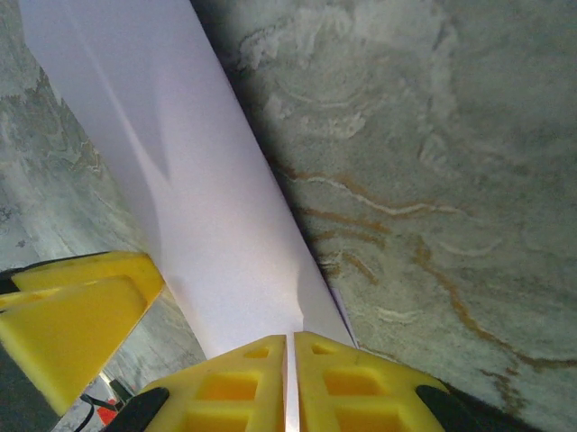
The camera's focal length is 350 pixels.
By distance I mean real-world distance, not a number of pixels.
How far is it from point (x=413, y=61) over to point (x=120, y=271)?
about 141 millimeters
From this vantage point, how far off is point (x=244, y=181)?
about 79 millimeters
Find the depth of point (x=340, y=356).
about 75 millimeters
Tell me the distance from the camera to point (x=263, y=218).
about 80 millimeters
